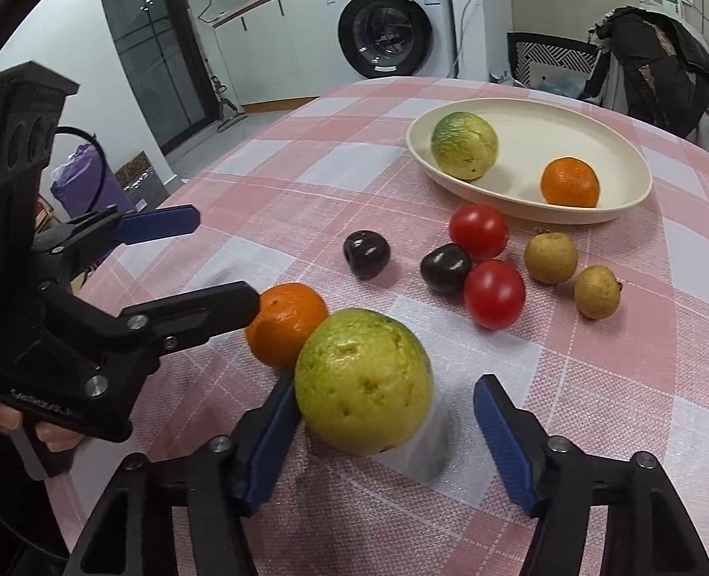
the spot at <181, 211> camera range (centimeters)	17.8
the spot at <305, 443> camera distance (centimeters)	12.0
range to the spot at <578, 355> (centimeters)	11.2
the spot at <235, 300>-to-spot at <427, 140> depth gap (centimeters)	12.6
more distant of the spot at <407, 334> / the spot at <237, 190>	spot at <237, 190>
est. distance the spot at <181, 211> to the spot at <578, 355> (centimeters)	23.1
